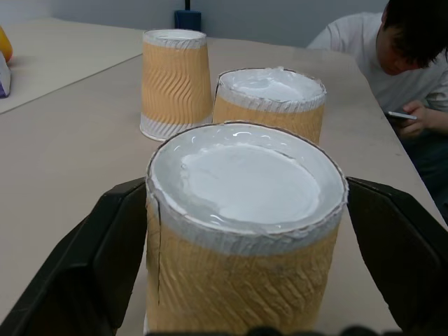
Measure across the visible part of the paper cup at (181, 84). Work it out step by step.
Actual size: about 5.6 cm
Opposite edges: (142, 83), (209, 86)
Size in pixels = sqrt((209 - 142)^2 + (86 - 83)^2) = 67 px
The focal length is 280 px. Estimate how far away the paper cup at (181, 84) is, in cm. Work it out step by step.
Depth = focal length * actual size / size in pixels = 280 * 5.6 / 67 = 23.4 cm
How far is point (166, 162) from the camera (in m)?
0.08
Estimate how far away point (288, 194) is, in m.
0.07
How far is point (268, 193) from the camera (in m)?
0.07
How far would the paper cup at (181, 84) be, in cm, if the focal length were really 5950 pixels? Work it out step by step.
Depth = focal length * actual size / size in pixels = 5950 * 5.6 / 67 = 497.3 cm
